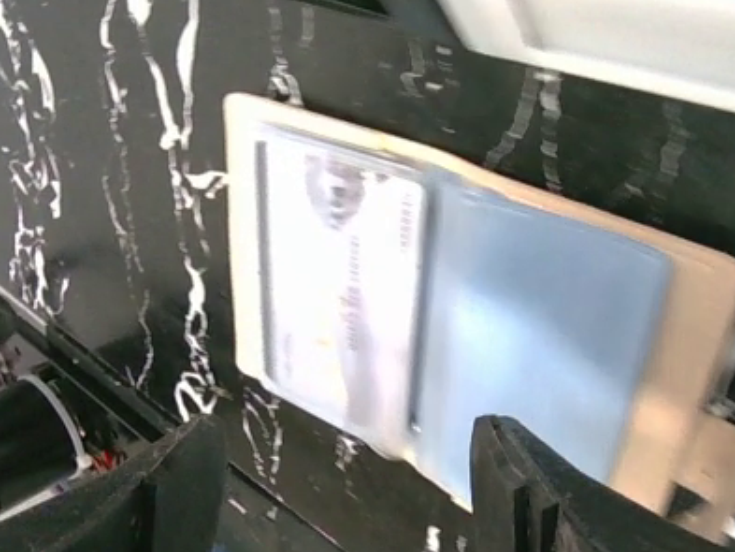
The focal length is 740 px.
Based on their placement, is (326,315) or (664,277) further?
(326,315)

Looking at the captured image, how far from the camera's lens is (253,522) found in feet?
1.102

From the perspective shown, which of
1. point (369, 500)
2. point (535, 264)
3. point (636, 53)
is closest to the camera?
point (636, 53)

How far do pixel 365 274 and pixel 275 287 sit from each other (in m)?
0.042

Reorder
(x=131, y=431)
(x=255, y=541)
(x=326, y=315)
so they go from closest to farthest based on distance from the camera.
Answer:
(x=326, y=315) < (x=255, y=541) < (x=131, y=431)

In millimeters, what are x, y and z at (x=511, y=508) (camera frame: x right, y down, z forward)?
(21, 33, 102)

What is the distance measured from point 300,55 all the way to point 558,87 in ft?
0.270

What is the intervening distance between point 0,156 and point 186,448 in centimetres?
31.1

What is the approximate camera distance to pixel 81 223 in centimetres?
34.2

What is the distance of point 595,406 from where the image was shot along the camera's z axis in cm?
17.6

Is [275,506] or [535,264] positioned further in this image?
[275,506]

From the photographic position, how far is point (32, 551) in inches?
2.99

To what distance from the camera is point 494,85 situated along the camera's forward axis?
7.04 inches

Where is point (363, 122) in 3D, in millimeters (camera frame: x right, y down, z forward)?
(-1, -42, 210)

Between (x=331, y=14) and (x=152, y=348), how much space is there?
19.0cm

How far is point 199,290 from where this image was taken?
294 mm

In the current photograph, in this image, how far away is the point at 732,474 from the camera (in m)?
0.160

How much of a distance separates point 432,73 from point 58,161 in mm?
213

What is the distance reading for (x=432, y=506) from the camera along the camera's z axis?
242 mm

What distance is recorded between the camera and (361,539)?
0.904 feet

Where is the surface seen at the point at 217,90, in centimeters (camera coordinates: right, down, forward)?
(-4.9, -6.0, 24.8)

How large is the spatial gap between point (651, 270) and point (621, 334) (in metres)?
0.017

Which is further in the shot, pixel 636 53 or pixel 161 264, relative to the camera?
pixel 161 264
